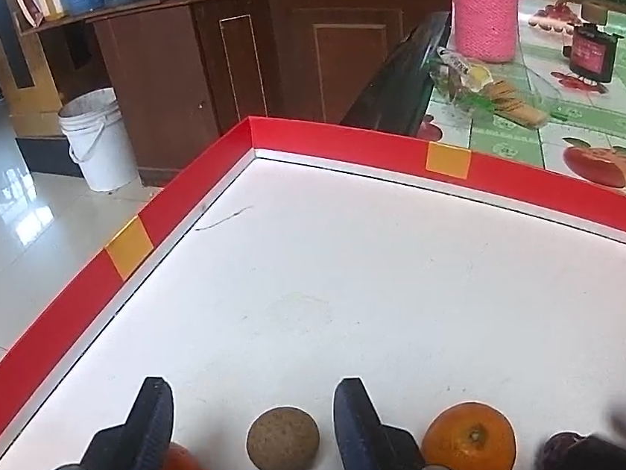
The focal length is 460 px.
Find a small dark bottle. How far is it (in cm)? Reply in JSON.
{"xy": [593, 51], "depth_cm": 36.5}
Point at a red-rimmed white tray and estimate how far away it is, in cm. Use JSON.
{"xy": [475, 167], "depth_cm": 22.6}
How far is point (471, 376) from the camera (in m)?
0.16
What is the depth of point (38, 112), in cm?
187.8
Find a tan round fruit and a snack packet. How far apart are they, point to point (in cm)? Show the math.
Tan round fruit: at (282, 442), depth ≈ 13.1 cm
Snack packet: at (489, 93), depth ≈ 32.7 cm
Difference across the image ≈ 27.3 cm
Depth difference = 32.7 − 13.1 = 19.6 cm
Straight-line distance = √(difference across the image² + depth difference²) = √(27.3² + 19.6²) = 33.6 cm
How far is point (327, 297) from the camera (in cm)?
19.6
